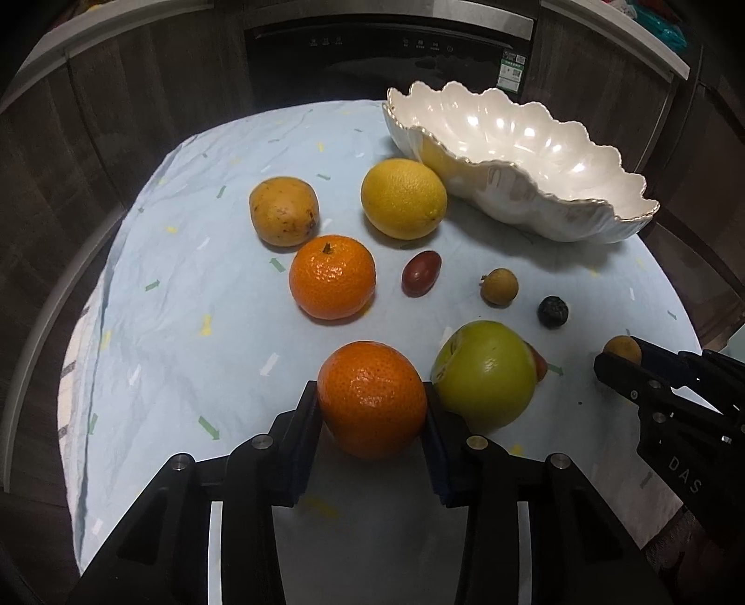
Question: How wide should I open the fingers to get around the red date near (420,274)?
Answer: About 0.8 inches, judging by the image.

Question: I'm wondering how far the red date near (420,274) is from the white scalloped bowl near (534,171).
Answer: roughly 9.1 inches

Question: How far into the scene is the green apple, counting from the camera?
Answer: 4.0 inches or so.

